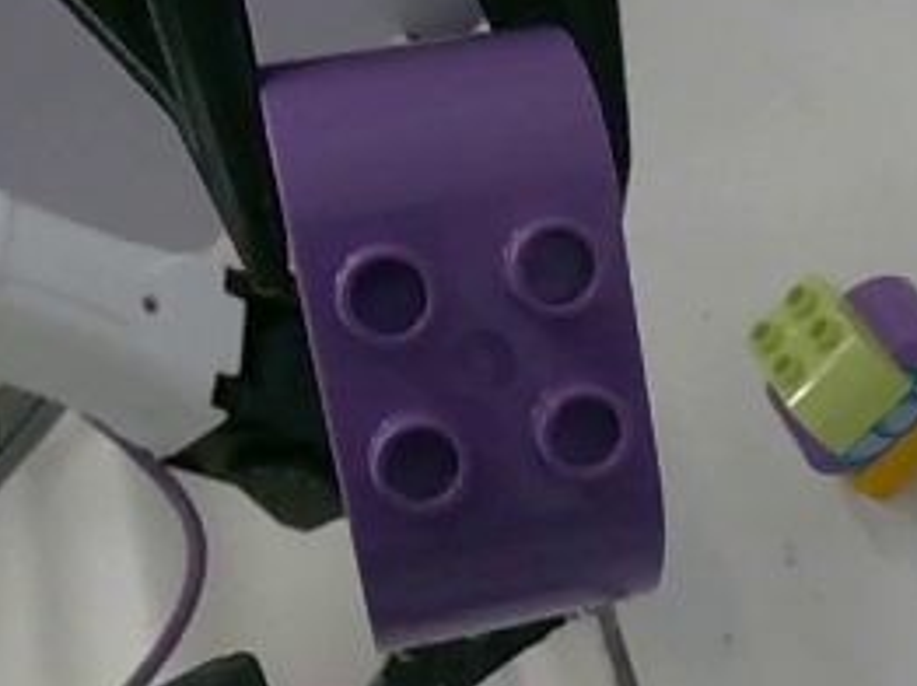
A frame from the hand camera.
Prompt: In which direction, rightward or leftward from the camera, would a sideways sweep of the purple lego at pixel (446, 169) bring it into contact with the yellow-green brick at pixel (827, 365)?
Response: rightward

Prompt: If the purple lego at pixel (446, 169) were nudged slightly to the left from the camera's view, would the purple lego at pixel (446, 169) and the yellow-green brick at pixel (827, 365) end up closer together or further apart?
Response: further apart

Prompt: Leaving out the nearer of the purple lego at pixel (446, 169) and the yellow-green brick at pixel (827, 365) to the camera, is the yellow-green brick at pixel (827, 365) the one left?
Response: yes

Prompt: If both were the same real size, which would look smaller in the photo: the yellow-green brick at pixel (827, 365) or the purple lego at pixel (446, 169)?
Response: the yellow-green brick

